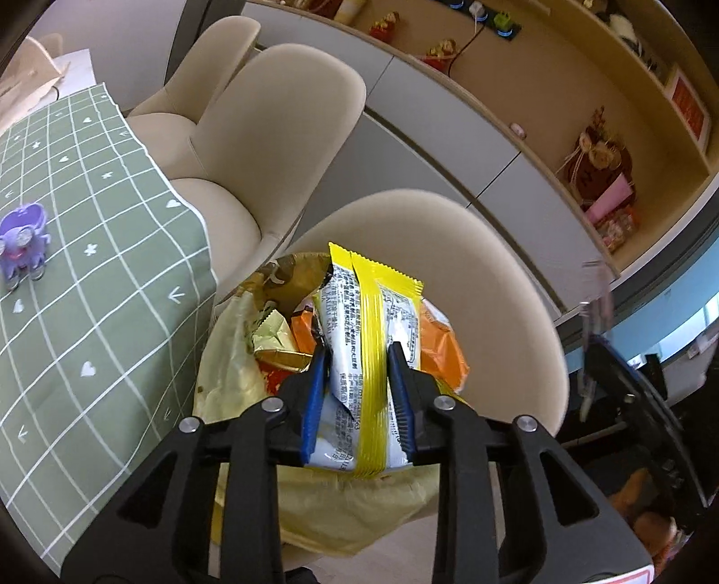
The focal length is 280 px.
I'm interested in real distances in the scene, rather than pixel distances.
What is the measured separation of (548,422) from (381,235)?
27.5 cm

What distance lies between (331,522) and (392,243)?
253mm

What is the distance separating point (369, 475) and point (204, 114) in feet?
3.13

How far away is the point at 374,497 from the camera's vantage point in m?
0.13

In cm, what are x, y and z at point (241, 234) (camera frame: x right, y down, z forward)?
(-30.2, -13.9, 66.9)

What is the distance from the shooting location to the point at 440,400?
0.08 meters

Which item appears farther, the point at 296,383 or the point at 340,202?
the point at 340,202

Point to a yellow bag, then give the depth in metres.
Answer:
[234,360], 0.138 metres

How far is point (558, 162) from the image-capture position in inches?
25.55

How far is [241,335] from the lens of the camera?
0.492ft

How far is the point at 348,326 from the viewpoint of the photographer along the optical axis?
11.0 cm

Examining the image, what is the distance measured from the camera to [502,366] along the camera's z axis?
0.25m

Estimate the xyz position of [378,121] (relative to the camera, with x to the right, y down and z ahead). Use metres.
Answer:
(0.062, -0.470, 0.681)

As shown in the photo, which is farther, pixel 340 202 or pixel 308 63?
pixel 340 202

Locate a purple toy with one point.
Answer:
[23,243]

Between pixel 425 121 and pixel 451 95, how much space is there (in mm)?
104

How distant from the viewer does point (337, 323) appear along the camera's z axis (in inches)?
4.28

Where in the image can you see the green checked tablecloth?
(90, 288)

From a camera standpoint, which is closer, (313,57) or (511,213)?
(313,57)

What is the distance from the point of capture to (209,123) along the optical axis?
0.58m
